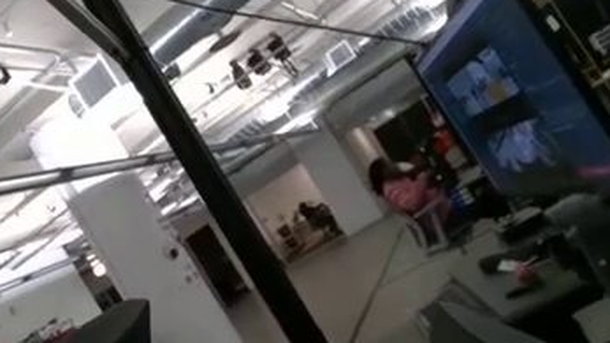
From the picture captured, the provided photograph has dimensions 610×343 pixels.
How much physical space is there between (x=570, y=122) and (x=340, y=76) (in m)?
4.666

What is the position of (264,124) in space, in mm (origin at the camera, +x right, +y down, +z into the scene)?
(-405, -445, 5535)

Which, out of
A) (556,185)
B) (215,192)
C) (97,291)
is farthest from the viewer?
(97,291)

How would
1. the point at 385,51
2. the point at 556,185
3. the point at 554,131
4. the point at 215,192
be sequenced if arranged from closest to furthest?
the point at 215,192, the point at 554,131, the point at 556,185, the point at 385,51

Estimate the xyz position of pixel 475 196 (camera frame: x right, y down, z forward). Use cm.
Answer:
(119.1, 18.6, 421.3)

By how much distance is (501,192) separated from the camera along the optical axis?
1.518 metres

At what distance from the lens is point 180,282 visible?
4354 mm

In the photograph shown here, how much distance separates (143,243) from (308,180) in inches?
73.09

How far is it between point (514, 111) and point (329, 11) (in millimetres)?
4555

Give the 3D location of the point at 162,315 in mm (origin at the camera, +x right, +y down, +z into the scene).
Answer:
(-1114, 1124, 4280)

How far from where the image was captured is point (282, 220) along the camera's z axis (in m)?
5.520

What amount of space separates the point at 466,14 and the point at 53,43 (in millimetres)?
3276

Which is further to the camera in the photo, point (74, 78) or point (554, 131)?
point (74, 78)

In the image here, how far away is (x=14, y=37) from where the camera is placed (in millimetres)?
3374

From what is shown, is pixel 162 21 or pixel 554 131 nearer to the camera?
pixel 554 131

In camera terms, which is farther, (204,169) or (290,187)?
(290,187)

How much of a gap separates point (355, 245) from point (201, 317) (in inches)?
72.65

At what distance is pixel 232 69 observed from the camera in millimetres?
5436

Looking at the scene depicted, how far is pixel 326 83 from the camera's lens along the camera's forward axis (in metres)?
5.578

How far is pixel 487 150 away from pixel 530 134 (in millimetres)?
267

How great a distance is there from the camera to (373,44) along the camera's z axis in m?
5.613

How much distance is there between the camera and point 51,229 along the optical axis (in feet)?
16.764

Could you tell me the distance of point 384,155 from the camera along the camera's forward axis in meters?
5.543
